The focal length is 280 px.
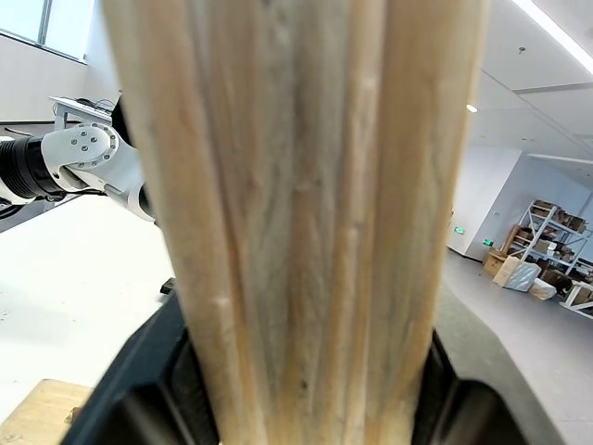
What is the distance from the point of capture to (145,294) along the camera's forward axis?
0.395 metres

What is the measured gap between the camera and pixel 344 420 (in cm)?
6.4

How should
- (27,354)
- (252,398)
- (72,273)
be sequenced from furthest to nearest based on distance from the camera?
(72,273)
(27,354)
(252,398)

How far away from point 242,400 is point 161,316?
27 millimetres

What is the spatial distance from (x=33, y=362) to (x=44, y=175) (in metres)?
0.179

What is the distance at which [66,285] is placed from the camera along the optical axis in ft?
1.160

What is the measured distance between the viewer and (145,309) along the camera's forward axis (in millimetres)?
367

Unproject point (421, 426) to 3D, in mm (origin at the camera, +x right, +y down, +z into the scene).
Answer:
(24, 41, 61)

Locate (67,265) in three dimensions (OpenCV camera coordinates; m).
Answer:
(-0.333, 0.041, 0.388)

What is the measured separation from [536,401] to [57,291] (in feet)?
1.473

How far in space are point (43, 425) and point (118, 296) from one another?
199 millimetres

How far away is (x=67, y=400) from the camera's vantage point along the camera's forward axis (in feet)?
0.694

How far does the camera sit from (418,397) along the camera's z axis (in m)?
0.060

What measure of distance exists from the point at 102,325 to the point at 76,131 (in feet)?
0.684

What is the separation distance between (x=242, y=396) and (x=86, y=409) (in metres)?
0.028

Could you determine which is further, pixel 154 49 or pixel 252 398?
pixel 252 398

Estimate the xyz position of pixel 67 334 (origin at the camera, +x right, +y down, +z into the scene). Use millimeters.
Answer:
(-249, 101, 290)

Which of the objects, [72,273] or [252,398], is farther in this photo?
[72,273]

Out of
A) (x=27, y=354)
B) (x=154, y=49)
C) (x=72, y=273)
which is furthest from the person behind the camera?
(x=72, y=273)

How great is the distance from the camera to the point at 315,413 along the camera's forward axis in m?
0.064

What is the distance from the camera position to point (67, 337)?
286mm

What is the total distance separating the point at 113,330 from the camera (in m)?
0.316
